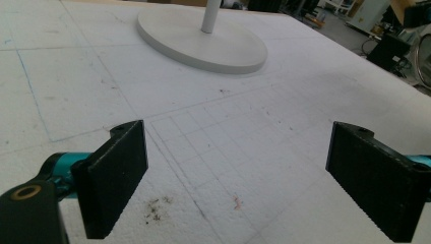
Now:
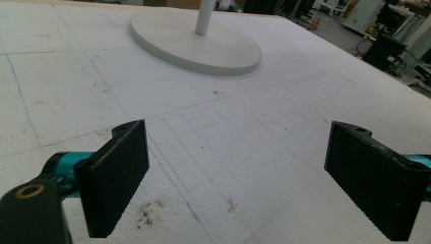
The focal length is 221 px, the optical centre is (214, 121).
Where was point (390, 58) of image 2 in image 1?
[395, 58]
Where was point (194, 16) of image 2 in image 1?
[201, 14]
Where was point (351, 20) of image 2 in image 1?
[356, 19]
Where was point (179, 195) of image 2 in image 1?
[186, 192]
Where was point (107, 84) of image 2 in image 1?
[114, 81]
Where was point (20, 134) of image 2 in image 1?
[32, 129]
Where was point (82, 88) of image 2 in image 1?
[91, 85]
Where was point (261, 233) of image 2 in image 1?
[266, 231]
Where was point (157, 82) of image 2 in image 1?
[163, 80]
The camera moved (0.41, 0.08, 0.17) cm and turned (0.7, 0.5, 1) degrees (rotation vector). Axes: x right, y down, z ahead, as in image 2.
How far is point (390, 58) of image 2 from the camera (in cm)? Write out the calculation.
Match in image 1: (395, 58)
Lens distortion: small
With the camera's turn undone = (395, 58) rotated by (-0.7, -0.5, -1) degrees = (390, 58)
Parallax in x = 390 - 390 = 0 px, too small to triangulate
Depth ~ 221.0 cm
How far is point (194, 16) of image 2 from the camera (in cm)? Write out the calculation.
Match in image 1: (201, 14)
Lens distortion: small
With the camera's turn undone = (201, 14) rotated by (-0.7, -0.5, -1) degrees = (197, 18)
Parallax in x = 197 - 194 = 3 px, too small to triangulate
Depth ~ 41.4 cm
